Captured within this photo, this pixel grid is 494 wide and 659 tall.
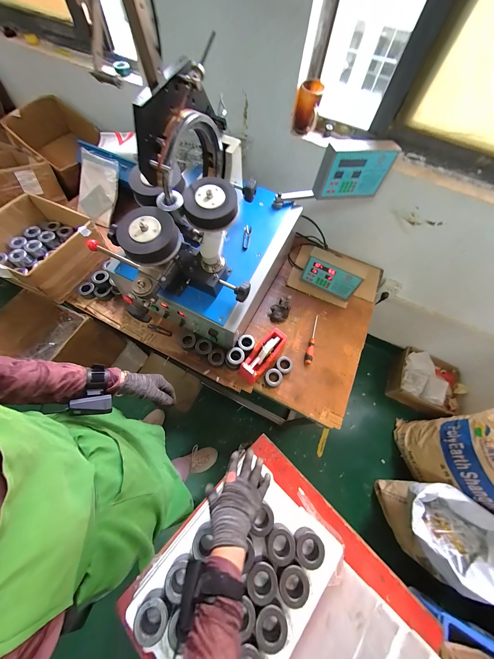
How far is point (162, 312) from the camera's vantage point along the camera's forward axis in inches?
31.66

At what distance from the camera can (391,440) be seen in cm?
131.8

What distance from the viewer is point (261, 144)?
88.2 cm

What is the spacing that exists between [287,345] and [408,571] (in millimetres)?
1189

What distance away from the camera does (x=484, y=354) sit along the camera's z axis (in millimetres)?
1190

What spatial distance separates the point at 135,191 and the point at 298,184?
29.33 inches

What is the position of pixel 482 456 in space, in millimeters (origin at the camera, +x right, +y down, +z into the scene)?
(930, 503, 872)

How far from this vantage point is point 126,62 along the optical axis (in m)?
0.92

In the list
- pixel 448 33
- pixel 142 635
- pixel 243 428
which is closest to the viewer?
pixel 142 635

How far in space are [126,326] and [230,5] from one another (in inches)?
34.83

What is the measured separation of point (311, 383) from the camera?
2.634 ft

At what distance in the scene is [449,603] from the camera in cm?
95.6

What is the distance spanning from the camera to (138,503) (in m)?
0.44

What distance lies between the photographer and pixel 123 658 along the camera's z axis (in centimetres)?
86.2

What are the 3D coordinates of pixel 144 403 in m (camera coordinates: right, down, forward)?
(-0.613, 0.443, 1.325)

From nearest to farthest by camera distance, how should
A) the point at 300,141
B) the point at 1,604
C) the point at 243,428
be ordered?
1. the point at 1,604
2. the point at 300,141
3. the point at 243,428

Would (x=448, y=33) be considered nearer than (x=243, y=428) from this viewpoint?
Yes

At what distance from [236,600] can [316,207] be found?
1.16m

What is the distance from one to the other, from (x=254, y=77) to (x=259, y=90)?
4.8 cm

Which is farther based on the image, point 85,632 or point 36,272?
point 85,632

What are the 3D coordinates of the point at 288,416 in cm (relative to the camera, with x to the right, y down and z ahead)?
(24.7, 52.0, 132.5)

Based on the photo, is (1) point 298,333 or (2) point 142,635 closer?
(2) point 142,635

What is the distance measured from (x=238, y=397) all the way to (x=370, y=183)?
47.28 inches
